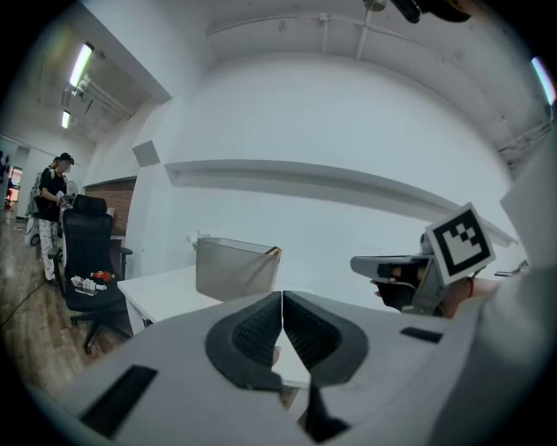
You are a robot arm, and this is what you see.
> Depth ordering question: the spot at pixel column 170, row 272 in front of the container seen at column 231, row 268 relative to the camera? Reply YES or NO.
NO
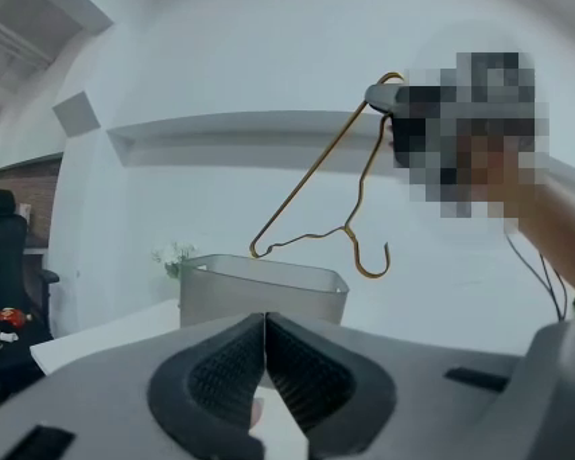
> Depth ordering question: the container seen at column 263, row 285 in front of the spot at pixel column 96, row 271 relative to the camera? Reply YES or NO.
YES
